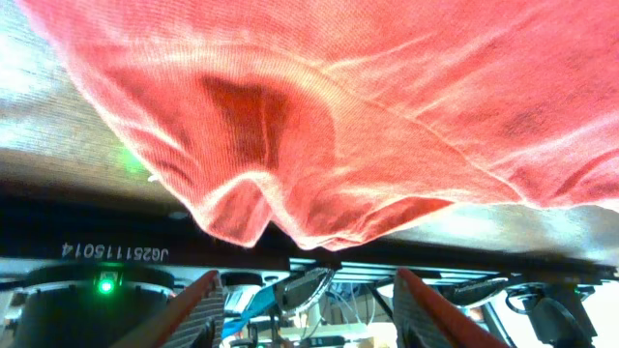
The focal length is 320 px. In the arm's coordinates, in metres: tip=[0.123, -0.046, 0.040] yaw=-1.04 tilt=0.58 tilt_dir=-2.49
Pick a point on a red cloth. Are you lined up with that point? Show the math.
Red cloth: pixel (323, 116)
Where the gripper would land: (298, 165)
Offset right in the picture ≈ 0.010 m
Offset up in the picture ≈ 0.016 m
Picture right, in the arm's axes = (cos(yaw), sin(yaw)) = (cos(-1.04), sin(-1.04)) = (0.506, -0.862)
Picture up, in the arm's axes = (-sin(yaw), cos(yaw)) = (0.862, 0.506)
Move = offset right * picture right + offset up * picture up = 0.010 * (0.506, -0.862) + 0.016 * (0.862, 0.506) = (0.019, -0.001) m
Goal = tip + move = (0.123, -0.046) + (0.019, -0.001) = (0.142, -0.047) m
Length of the move = sqrt(0.019^2 + (-0.001)^2) = 0.019 m
Lined up (within 0.02 m)? 0.019 < 0.02, so yes
